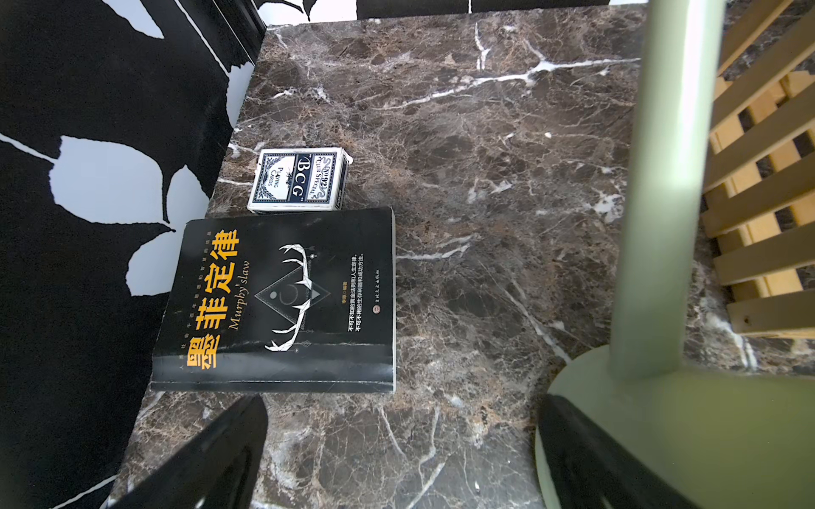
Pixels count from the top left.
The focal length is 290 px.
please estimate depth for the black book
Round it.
The depth is 25 cm.
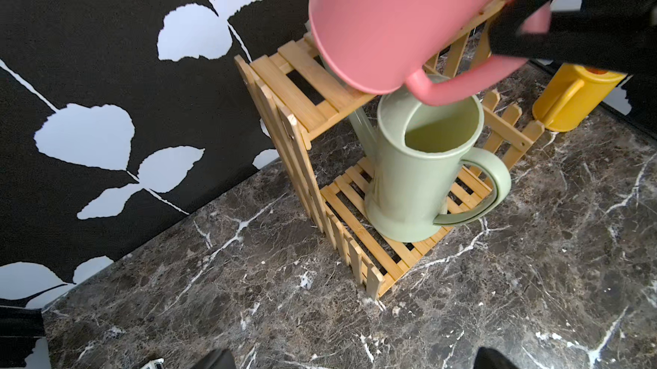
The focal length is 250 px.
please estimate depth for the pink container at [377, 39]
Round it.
The depth is 14 cm.
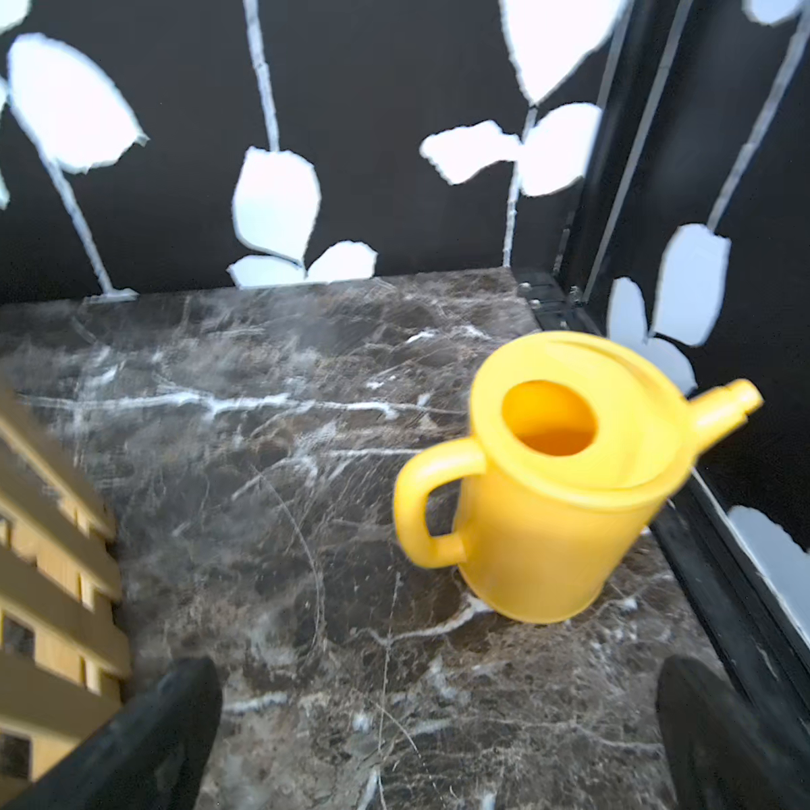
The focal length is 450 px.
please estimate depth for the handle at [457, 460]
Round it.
The depth is 19 cm.
